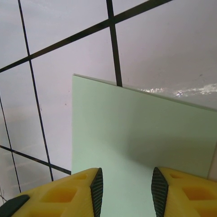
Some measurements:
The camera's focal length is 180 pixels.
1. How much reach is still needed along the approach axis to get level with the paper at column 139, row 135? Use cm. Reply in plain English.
The forward distance from the fingertips along the gripper's axis to the paper at column 139, row 135 is 1.1cm.
